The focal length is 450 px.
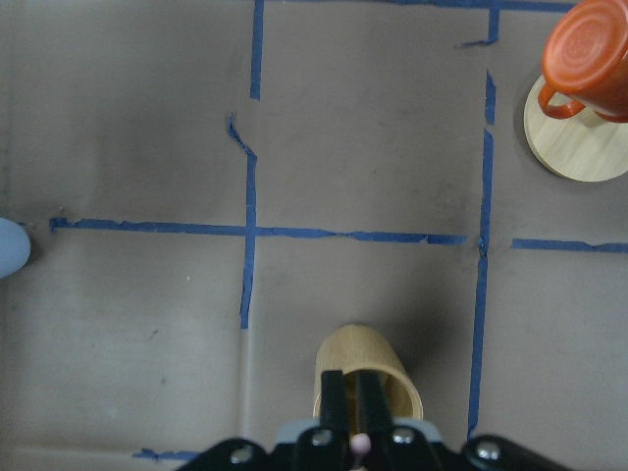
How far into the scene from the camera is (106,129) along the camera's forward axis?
1.507ft

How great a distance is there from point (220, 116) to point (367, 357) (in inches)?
10.82

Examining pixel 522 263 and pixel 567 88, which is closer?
pixel 567 88

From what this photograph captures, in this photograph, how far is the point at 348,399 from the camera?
0.32m

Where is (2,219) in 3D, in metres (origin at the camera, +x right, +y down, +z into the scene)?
(-0.302, -0.012, 0.429)

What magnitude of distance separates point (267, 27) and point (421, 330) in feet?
1.12

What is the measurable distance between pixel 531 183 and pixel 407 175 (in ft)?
0.41

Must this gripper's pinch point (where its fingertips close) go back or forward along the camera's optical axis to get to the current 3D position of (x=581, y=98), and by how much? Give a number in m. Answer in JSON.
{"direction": "forward", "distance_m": 0.151}

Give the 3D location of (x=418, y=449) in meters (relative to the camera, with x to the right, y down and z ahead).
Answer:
(0.024, 0.052, 0.108)

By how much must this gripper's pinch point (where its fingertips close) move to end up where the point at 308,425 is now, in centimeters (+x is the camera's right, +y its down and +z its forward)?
(-1.4, -0.5, -3.0)

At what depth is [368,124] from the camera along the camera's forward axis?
1.488 ft

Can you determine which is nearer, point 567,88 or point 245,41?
point 567,88

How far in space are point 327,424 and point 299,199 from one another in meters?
0.35

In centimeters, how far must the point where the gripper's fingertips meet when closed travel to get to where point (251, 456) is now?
6.3

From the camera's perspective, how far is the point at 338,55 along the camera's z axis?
1.482ft

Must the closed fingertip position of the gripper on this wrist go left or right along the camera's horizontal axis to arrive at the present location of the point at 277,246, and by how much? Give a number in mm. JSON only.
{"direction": "left", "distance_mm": 54}

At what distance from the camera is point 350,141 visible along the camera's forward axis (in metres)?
0.45

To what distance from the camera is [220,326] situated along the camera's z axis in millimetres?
463

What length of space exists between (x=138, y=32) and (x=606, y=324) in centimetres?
55.6

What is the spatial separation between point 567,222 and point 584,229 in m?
0.02

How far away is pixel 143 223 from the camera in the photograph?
1.515 feet

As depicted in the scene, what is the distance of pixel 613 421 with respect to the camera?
0.46 meters

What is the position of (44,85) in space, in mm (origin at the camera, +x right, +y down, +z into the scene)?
(-280, -149, 460)

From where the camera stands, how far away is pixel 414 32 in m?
0.45

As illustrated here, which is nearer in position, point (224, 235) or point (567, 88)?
point (567, 88)
